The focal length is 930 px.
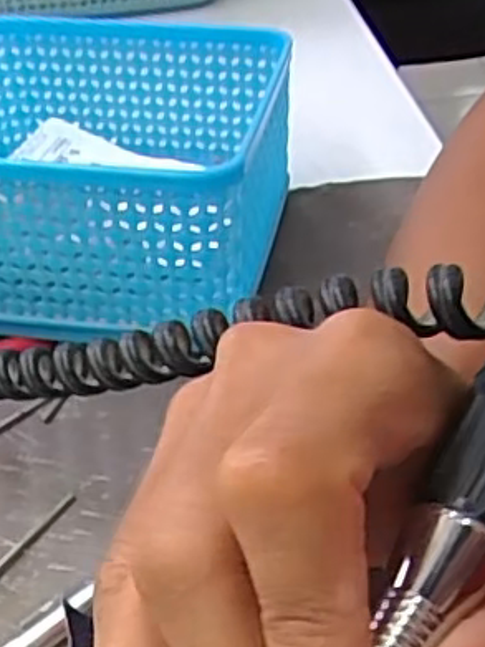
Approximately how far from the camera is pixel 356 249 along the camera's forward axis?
1.217ft

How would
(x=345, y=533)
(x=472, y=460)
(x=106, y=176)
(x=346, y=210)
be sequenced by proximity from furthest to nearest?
(x=346, y=210), (x=106, y=176), (x=472, y=460), (x=345, y=533)

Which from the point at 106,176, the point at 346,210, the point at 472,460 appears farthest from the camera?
the point at 346,210

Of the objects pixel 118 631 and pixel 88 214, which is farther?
pixel 88 214

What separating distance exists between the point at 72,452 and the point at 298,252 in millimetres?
129

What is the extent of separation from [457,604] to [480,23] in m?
1.252

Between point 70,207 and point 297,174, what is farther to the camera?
point 297,174

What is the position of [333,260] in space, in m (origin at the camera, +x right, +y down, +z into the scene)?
(0.036, -0.024, 0.369)

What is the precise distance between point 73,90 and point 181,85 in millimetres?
46

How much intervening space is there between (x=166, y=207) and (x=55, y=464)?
0.086 meters

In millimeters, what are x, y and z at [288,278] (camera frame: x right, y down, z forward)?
(18, -17, 362)

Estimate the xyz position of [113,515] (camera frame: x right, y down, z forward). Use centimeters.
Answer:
(-3.8, 5.7, 27.2)

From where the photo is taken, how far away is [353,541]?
13.4cm

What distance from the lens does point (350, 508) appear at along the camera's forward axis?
0.441 ft

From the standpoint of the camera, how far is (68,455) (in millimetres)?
291

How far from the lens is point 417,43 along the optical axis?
1.256 meters

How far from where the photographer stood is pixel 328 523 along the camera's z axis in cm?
13.4

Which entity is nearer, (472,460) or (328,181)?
(472,460)

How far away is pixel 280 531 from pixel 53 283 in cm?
18.8

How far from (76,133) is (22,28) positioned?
0.045 metres

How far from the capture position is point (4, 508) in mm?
276

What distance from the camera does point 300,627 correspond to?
0.443 feet

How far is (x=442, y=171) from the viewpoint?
0.333m
